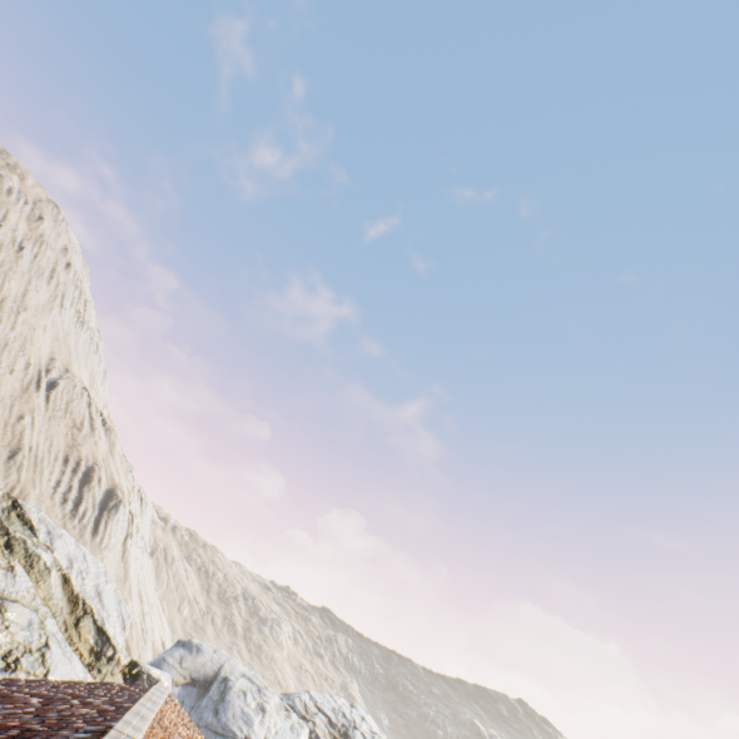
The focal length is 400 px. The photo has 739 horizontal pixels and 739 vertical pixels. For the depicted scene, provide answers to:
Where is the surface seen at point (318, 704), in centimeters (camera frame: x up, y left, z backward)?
(-2379, 360, -2826)

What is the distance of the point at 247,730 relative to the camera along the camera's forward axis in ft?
62.3

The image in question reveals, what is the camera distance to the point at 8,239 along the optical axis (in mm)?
48878

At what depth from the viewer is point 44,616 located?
14.0 metres

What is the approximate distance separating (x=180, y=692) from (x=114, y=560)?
79.2 ft

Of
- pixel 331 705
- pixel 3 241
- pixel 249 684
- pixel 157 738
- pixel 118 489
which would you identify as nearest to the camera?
pixel 157 738

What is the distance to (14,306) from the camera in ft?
149

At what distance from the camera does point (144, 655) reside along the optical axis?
35242 millimetres

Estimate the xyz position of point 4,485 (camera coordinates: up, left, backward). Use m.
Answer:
(-9.21, 28.88, -31.91)

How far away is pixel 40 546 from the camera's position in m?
15.8

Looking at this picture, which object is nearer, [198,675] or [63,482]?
[198,675]

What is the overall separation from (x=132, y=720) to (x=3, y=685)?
6.24 m

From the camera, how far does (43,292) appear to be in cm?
5349

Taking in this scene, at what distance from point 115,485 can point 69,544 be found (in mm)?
32441

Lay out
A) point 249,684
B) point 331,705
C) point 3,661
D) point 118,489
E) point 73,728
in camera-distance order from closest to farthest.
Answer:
point 73,728 → point 3,661 → point 249,684 → point 331,705 → point 118,489

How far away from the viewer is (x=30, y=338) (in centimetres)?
4618

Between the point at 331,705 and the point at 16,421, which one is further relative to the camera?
the point at 16,421

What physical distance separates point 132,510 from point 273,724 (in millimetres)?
33281

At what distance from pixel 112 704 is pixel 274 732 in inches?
656

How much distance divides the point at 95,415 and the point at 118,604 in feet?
136

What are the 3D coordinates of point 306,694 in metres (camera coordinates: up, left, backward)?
(-23.10, 4.49, -28.30)

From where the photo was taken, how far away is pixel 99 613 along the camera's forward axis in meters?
16.9

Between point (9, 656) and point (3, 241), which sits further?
point (3, 241)
